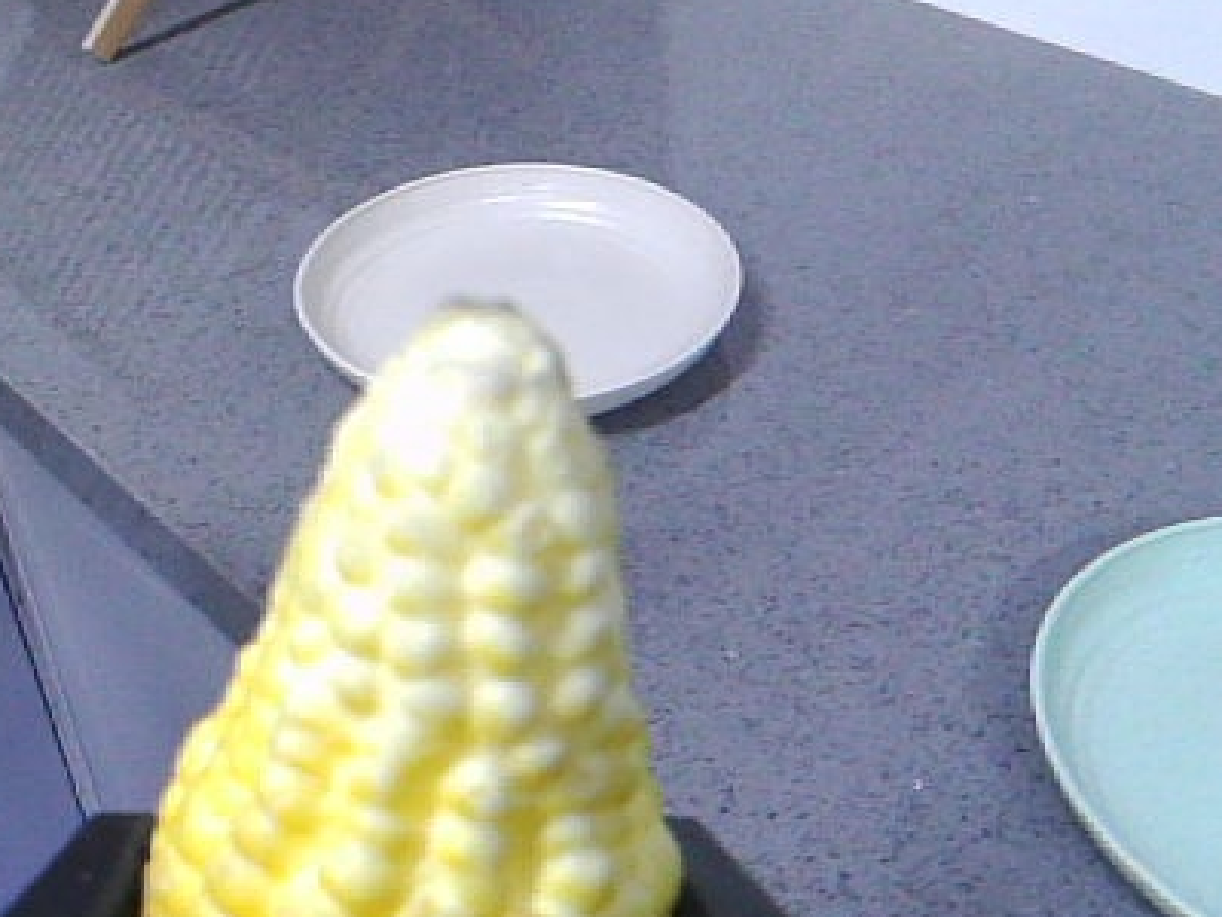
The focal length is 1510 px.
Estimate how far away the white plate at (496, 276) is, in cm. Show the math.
Real size ~ 20.5 cm
Edges: (308, 252), (732, 308)
Size in pixels = sqrt((732 - 308)**2 + (308 - 252)**2) = 428 px
Distance = focal length * real size / size in pixels = 1510 * 20.5 / 428 = 72.3 cm
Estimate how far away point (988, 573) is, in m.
0.569
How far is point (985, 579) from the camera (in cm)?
56.7
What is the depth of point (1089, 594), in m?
0.520
